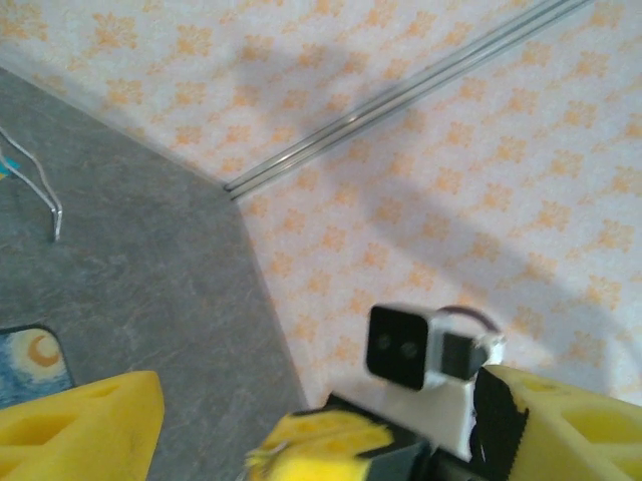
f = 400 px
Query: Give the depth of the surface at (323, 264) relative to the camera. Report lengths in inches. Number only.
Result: 31.5
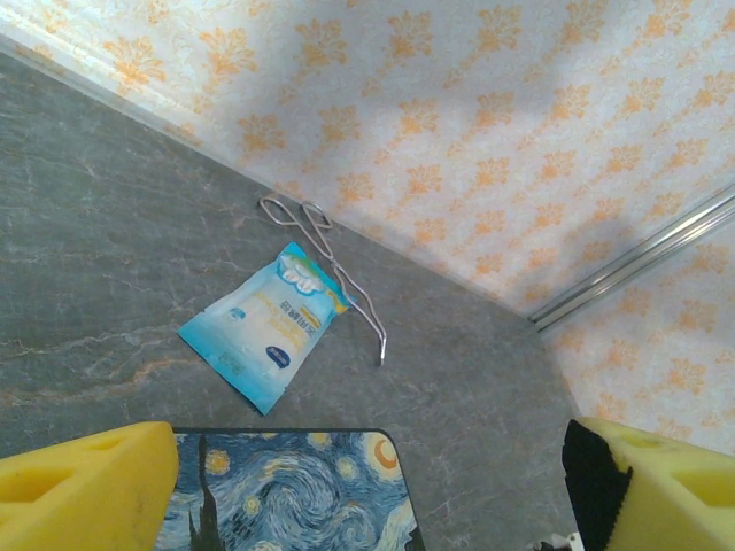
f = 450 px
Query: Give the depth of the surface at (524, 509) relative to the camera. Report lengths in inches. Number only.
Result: 19.3
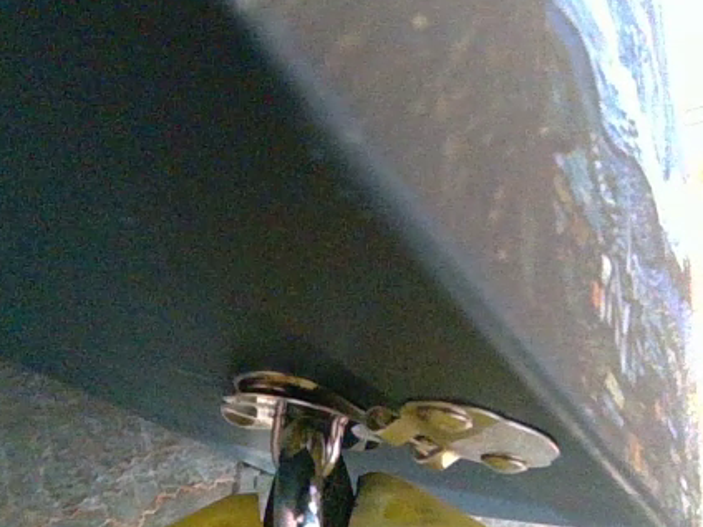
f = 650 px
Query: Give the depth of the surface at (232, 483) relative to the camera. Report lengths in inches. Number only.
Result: 5.1
